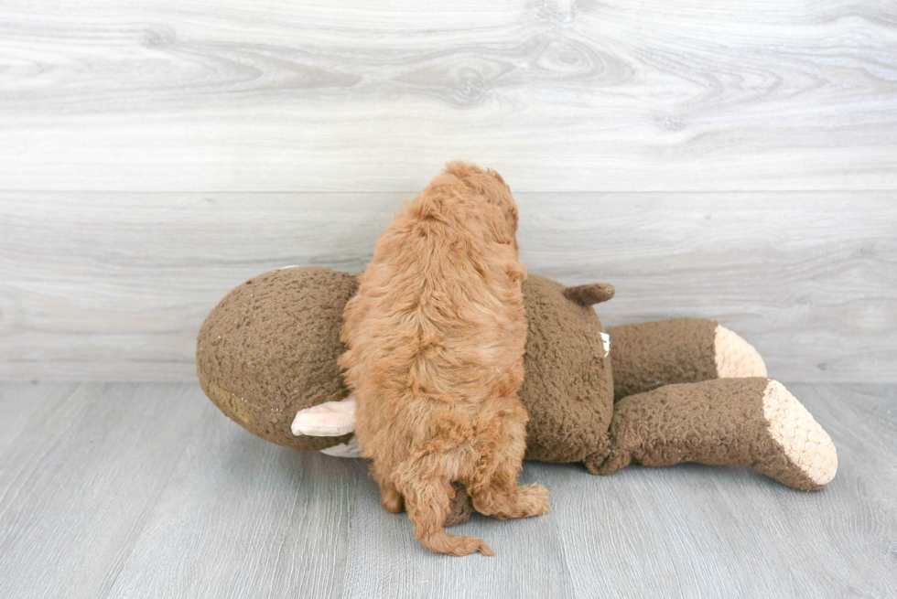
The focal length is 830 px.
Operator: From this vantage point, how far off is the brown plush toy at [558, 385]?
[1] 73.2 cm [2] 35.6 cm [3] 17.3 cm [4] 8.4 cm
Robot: 1
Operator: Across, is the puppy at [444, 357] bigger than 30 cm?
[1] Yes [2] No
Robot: 2
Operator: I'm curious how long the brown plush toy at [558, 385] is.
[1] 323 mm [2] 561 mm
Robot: 2
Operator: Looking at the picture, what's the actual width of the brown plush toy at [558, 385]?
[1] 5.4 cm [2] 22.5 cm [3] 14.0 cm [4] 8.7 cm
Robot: 2
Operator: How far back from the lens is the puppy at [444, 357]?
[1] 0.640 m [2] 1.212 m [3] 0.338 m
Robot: 1
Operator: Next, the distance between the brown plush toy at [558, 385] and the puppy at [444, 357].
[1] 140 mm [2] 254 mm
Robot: 1
